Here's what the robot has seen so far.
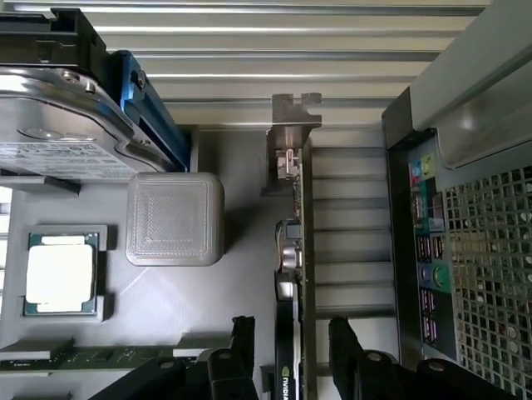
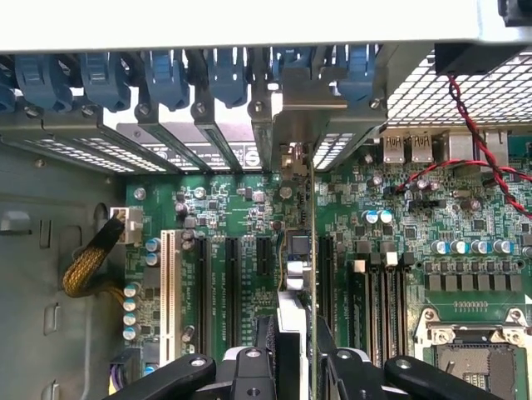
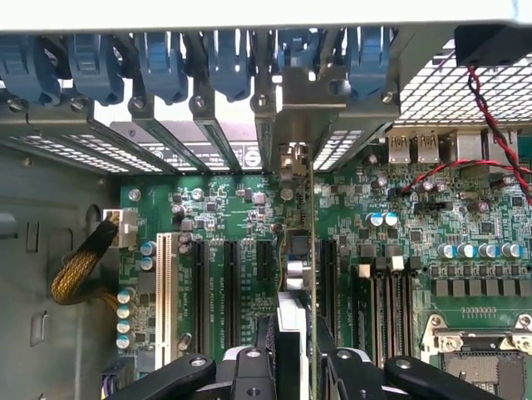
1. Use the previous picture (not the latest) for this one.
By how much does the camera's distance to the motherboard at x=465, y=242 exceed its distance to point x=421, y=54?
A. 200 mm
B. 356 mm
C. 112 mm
C
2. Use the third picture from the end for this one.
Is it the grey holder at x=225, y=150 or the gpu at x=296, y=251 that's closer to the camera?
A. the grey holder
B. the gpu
B
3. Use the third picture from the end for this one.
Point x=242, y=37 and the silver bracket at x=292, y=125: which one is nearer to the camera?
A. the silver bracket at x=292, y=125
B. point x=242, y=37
A
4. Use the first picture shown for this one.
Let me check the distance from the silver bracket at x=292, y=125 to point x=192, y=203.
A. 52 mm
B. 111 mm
A
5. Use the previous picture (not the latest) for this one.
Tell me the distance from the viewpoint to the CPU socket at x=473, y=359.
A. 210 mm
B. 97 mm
A
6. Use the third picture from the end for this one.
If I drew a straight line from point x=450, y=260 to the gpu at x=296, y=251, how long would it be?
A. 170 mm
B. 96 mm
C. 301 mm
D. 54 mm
B
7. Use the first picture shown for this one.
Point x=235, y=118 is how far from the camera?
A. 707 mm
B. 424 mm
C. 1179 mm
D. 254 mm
D
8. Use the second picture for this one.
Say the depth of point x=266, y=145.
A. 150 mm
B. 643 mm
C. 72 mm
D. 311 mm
A
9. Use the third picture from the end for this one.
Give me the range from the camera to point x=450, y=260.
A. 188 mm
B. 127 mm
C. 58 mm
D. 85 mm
A
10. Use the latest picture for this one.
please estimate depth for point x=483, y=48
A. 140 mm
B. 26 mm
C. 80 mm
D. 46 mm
C
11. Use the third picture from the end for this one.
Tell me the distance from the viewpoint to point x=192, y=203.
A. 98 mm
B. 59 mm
A
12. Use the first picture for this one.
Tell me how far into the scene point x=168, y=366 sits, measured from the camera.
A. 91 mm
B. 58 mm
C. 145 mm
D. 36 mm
A
